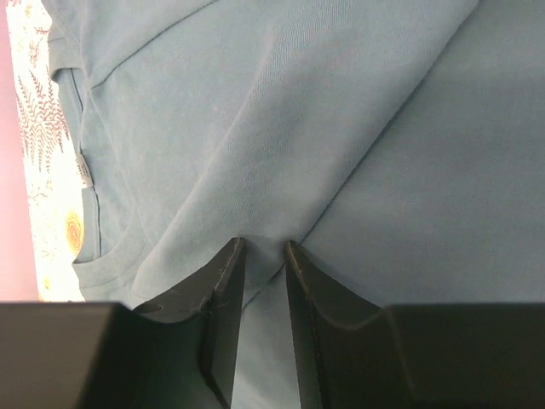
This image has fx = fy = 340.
Which object lies further away from the lens, the point at (292, 83) or the point at (350, 302)?
=> point at (292, 83)
What is the true 3D distance from the cloth seen at (255, 170) to the point at (350, 302) in cm? No need to be exact. Digits only.
=> 8
From the camera, how far is the cloth seen at (255, 170) in cm? No need to be exact. Digits only.
=> 14
the depth at the point at (157, 268) in cm? No need to be exact. Digits only.
=> 19
Of the point at (393, 168) and the point at (246, 68), which has the smaller depth?
=> point at (393, 168)
I need to know if the point at (434, 59) is closer than 6.1 cm to the camera. (yes/no)
=> no
